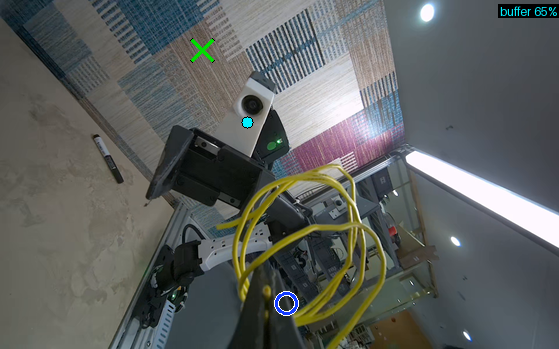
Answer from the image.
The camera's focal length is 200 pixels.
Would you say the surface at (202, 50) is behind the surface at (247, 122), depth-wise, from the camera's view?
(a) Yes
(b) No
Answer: a
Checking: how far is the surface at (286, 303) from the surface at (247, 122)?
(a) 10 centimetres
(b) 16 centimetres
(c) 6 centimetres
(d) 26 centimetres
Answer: b
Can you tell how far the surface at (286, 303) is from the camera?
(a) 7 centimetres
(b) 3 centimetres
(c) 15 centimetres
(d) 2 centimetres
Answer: a
